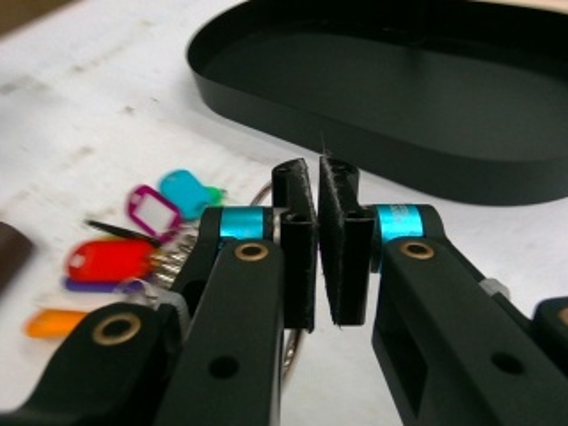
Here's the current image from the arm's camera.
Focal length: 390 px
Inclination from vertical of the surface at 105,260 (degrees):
67
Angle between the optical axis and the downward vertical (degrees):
42
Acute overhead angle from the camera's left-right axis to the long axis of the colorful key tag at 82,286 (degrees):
6
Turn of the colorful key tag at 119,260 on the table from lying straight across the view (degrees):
3
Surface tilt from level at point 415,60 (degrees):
1
